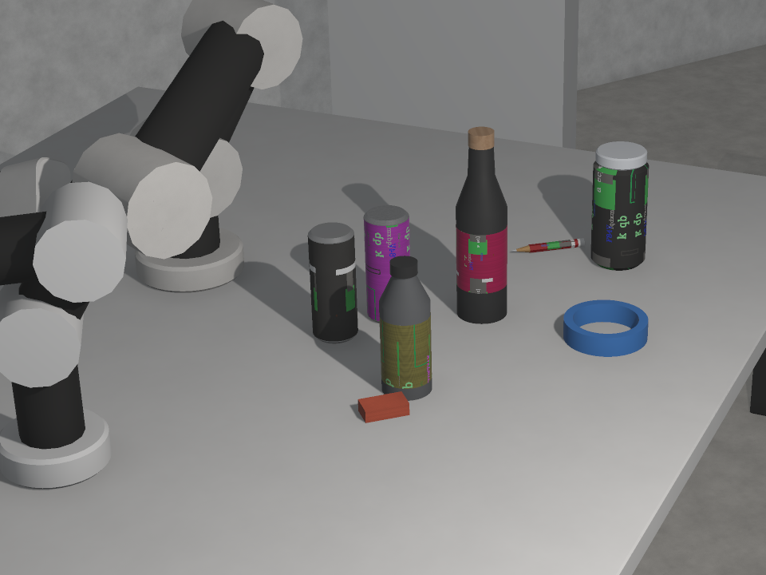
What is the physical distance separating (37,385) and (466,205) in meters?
0.555

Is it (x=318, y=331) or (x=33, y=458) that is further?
(x=318, y=331)

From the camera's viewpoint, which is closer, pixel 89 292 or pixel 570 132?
pixel 89 292

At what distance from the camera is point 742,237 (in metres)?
2.212

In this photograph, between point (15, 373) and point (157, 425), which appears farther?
point (157, 425)

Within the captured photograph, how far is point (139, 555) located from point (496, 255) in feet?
1.951

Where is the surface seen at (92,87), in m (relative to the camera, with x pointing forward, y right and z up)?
(4.548, -0.776, 0.534)

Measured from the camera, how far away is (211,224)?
2.119 meters

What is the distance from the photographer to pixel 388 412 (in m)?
1.817

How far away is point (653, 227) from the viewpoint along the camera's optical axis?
2.249m

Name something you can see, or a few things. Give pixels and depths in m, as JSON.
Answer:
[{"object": "pencil", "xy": [552, 246], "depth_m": 2.187}]

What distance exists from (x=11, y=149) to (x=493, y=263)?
276.5 cm

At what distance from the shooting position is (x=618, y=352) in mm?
1930

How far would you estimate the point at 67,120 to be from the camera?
4546mm

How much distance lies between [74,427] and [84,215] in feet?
0.791

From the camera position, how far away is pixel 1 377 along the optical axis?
1929mm

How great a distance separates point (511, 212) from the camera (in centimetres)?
230.8

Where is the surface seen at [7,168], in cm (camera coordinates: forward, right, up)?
(188.5, -41.5, 13.2)
